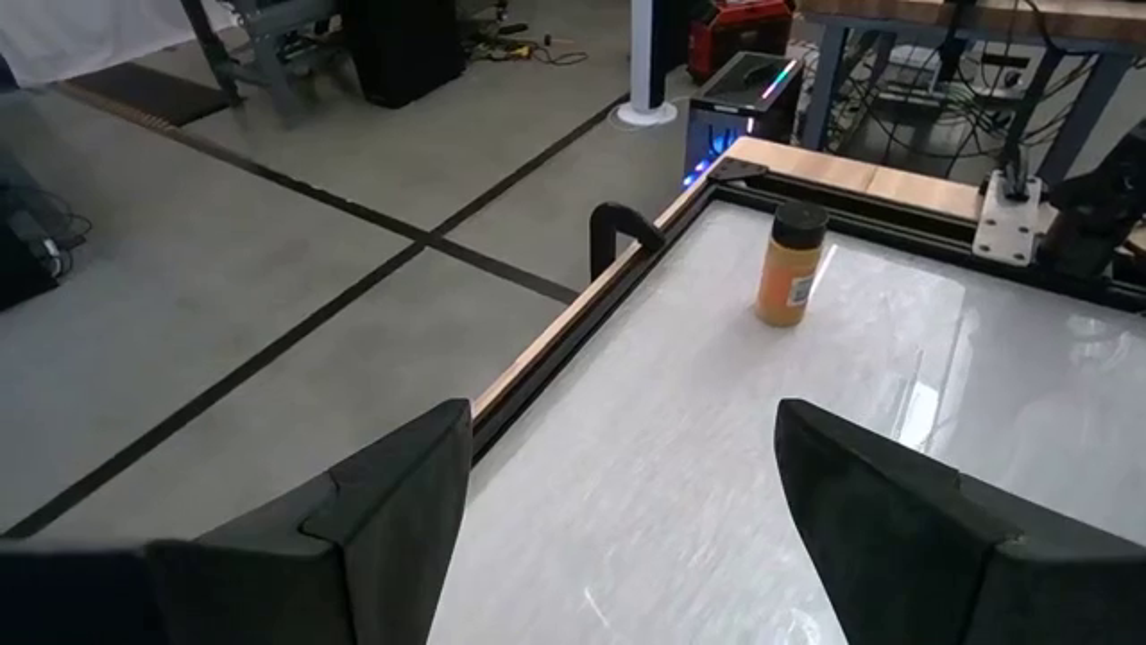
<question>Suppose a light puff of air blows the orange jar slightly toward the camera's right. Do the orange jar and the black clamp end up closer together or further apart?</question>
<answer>further apart</answer>
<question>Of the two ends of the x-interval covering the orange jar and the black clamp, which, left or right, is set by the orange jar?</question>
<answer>right</answer>
